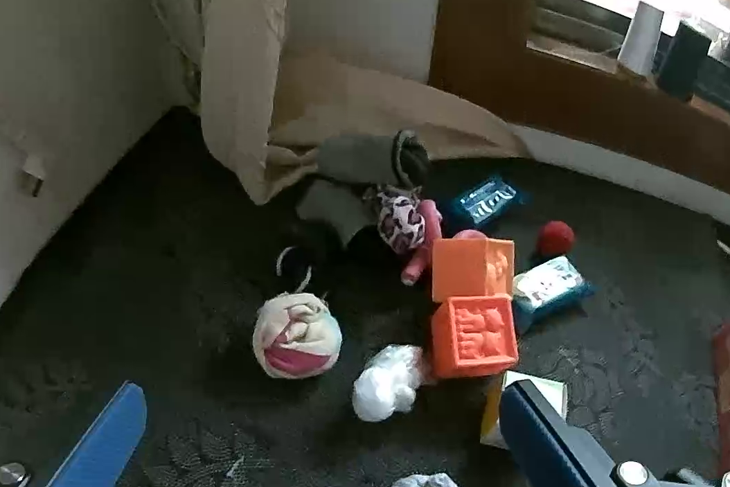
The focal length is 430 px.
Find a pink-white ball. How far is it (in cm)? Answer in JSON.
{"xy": [297, 335], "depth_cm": 31.3}
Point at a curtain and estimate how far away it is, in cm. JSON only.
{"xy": [238, 13], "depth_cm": 31.4}
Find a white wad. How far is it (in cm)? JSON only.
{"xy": [387, 384], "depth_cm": 28.3}
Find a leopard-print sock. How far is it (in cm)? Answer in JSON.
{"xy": [401, 221], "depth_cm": 34.7}
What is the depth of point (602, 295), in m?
0.381
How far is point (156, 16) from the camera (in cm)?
49.8
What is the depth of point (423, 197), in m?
0.478
